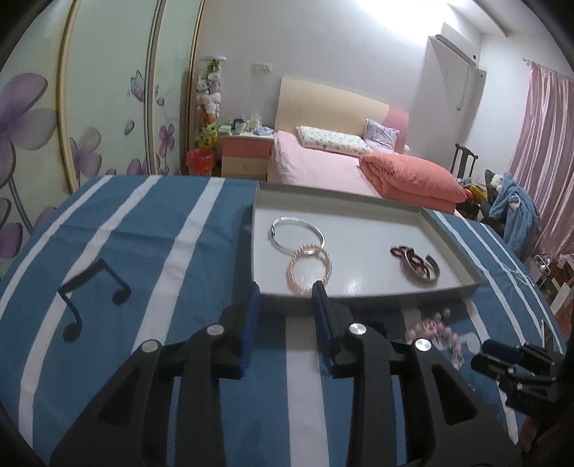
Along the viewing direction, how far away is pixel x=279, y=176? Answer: 1.369 metres.
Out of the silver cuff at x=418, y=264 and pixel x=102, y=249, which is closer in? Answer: Pixel x=102, y=249.
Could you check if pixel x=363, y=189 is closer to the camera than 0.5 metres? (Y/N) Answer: N.
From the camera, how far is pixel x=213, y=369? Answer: 0.060 metres.
